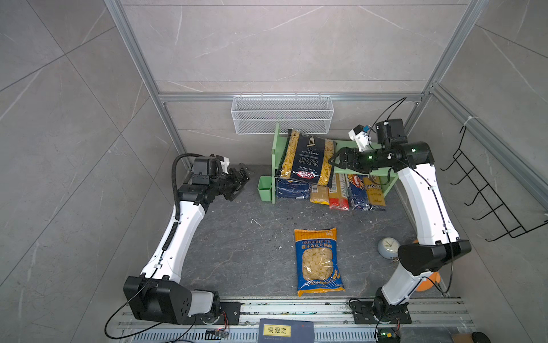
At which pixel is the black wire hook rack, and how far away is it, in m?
(459, 156), 0.780 m
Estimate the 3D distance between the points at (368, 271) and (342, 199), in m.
0.308
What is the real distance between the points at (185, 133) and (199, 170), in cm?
64.9
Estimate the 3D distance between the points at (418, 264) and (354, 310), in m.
0.396
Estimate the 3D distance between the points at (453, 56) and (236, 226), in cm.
112.4
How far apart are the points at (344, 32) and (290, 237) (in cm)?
83.6
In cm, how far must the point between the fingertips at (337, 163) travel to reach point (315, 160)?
9.0
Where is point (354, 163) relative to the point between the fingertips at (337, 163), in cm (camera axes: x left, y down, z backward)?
-1.8, 0.8, 11.0
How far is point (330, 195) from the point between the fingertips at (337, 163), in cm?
21.7
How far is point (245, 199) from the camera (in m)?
1.078
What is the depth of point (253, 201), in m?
1.070
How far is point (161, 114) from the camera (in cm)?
97.6
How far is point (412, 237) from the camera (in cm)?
94.2
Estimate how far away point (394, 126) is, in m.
0.543
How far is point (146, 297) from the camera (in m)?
0.430
